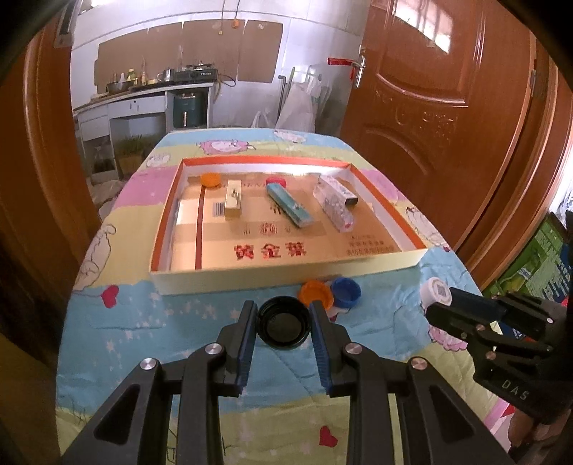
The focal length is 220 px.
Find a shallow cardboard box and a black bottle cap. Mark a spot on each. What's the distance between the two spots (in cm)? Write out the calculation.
Shallow cardboard box: pixel (287, 277), depth ~ 19.6 cm
Black bottle cap: pixel (284, 327), depth ~ 11.9 cm
Gap in the image plane ~ 1.9 cm
Depth gap = 19.6 - 11.9 = 7.7 cm
Total distance = sqrt(gap in the image plane**2 + depth gap**2) = sqrt(1.9**2 + 7.7**2) = 7.9 cm
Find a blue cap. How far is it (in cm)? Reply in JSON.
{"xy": [345, 292], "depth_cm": 20.5}
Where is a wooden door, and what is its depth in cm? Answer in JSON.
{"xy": [448, 107], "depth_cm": 42.0}
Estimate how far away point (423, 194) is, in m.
0.612
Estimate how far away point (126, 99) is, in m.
0.989
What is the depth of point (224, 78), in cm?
143.2
